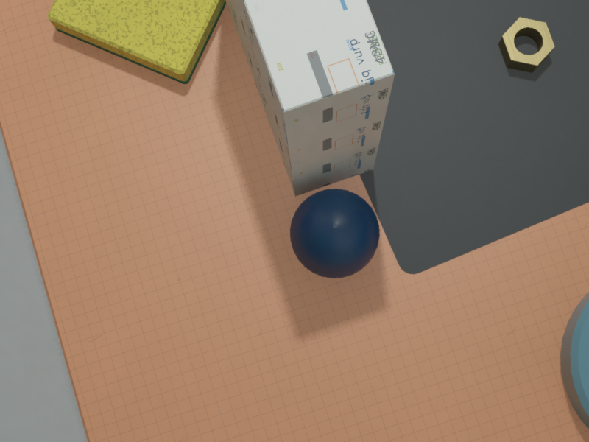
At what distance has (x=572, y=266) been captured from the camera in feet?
2.223

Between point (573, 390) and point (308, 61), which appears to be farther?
point (573, 390)

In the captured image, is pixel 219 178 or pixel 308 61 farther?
pixel 219 178

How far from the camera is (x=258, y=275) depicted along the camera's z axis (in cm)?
68.3

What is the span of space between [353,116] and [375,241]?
130 mm

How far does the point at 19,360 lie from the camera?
4.434 feet

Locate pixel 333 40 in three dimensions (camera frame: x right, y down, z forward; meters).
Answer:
(0.020, -0.089, 0.488)

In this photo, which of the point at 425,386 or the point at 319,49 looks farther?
the point at 425,386

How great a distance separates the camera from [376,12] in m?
0.713

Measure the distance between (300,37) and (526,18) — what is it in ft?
0.861

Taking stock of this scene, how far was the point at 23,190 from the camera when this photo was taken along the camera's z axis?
0.698m

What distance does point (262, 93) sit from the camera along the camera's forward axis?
64.3 centimetres

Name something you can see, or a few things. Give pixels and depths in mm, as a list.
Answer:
- ball (334, 233): 626 mm

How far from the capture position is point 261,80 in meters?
0.594

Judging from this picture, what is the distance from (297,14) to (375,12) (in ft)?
0.769

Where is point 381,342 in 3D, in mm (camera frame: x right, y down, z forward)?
(59, 83, 672)

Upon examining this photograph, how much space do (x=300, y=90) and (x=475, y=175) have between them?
0.796 ft

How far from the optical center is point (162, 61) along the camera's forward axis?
2.248ft
